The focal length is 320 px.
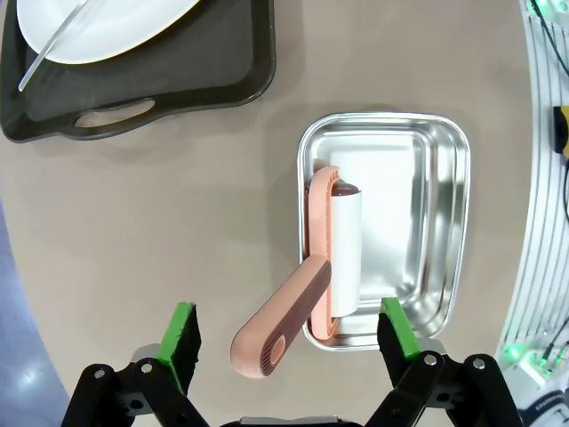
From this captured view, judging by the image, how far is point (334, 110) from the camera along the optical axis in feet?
0.837

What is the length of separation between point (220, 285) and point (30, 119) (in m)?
0.264

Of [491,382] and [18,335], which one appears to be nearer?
[491,382]

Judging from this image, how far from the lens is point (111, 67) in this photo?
0.790 feet

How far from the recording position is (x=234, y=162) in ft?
0.881

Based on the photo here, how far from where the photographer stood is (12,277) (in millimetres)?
1184

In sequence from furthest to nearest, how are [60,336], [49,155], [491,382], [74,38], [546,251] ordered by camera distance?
[546,251] > [60,336] > [49,155] > [74,38] > [491,382]

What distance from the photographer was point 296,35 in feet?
0.785

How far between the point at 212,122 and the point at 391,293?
227mm

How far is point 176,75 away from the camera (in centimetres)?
24.3

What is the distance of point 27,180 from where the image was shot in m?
0.276

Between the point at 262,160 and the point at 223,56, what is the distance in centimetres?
9.4

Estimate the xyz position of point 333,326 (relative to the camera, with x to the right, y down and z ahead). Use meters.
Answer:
(0.042, 0.089, 0.256)

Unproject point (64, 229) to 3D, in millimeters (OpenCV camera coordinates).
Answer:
(-233, 12, 289)

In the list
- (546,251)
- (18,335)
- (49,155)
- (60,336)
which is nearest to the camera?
(49,155)

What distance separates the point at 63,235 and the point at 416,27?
0.403 metres

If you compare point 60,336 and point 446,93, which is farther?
point 60,336

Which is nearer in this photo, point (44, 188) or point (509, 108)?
point (509, 108)

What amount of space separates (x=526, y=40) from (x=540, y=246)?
373 mm

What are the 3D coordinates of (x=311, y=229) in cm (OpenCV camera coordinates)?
(1.9, 0.7, 22.1)

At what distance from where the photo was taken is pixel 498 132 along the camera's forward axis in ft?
0.829

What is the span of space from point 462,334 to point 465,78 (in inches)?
10.55

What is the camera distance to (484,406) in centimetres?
7.0
